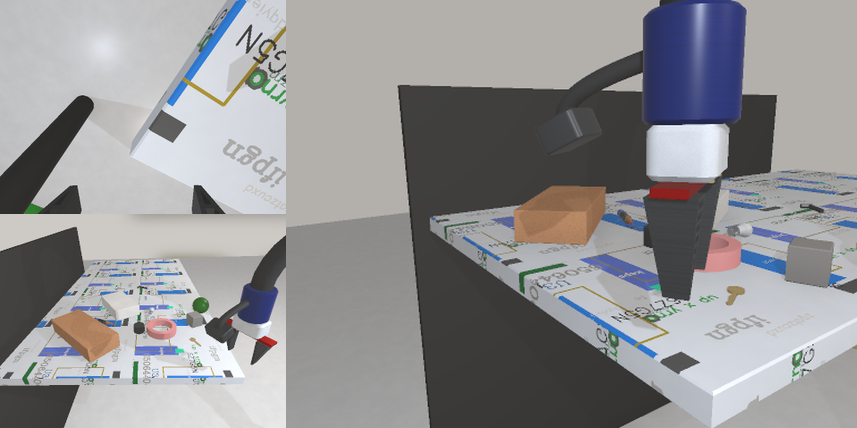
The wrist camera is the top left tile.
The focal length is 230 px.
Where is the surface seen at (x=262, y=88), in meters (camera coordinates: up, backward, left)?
(0.014, -0.166, -0.091)

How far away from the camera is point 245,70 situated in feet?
0.531

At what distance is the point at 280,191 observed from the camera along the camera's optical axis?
200mm

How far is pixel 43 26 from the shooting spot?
94.0cm

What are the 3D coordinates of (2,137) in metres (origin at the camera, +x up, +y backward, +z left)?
(-0.146, -1.138, 0.662)

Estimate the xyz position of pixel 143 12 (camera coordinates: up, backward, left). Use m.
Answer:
(0.360, -0.897, -0.007)

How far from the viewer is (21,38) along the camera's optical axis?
96.2 cm

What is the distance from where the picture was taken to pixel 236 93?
0.168 m

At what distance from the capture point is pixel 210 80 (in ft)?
0.545

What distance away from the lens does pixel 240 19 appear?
150 mm

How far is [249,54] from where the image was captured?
158 mm

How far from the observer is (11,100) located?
3.492 ft
